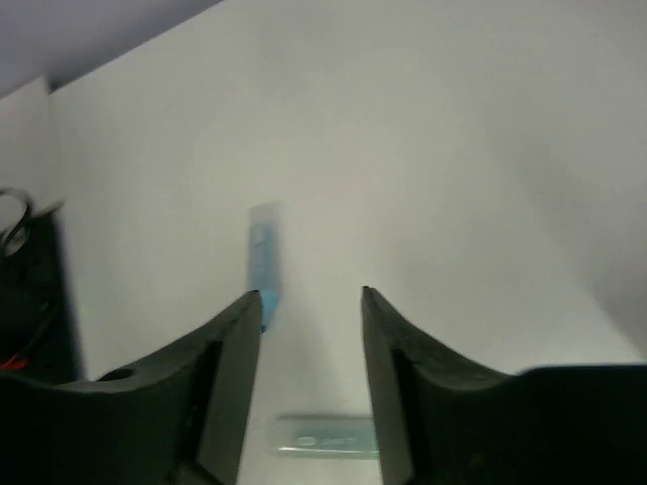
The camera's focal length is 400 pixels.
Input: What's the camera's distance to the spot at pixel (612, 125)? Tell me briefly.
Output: 291 mm.
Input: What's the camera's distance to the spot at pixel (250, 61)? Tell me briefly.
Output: 392 mm.
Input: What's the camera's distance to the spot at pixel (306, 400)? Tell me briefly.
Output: 277 mm.
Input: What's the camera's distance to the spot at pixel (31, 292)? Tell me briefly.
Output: 333 mm.
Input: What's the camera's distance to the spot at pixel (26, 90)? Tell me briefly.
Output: 454 mm.
